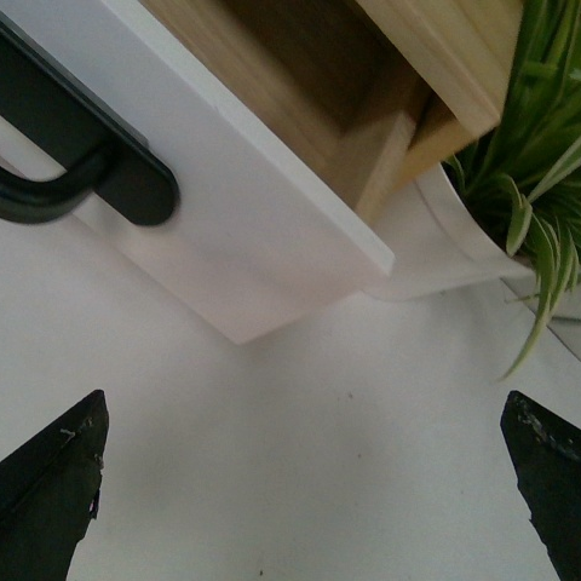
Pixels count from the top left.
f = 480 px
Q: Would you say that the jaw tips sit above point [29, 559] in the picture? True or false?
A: true
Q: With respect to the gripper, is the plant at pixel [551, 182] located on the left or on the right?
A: right
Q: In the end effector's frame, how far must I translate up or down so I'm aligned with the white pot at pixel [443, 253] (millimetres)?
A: down 73
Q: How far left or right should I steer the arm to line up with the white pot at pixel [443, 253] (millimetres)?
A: right 122
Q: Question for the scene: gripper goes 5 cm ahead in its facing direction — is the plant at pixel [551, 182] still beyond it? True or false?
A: true
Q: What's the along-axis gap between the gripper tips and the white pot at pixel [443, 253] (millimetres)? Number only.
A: 232
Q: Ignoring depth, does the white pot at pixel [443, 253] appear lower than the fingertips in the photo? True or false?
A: false
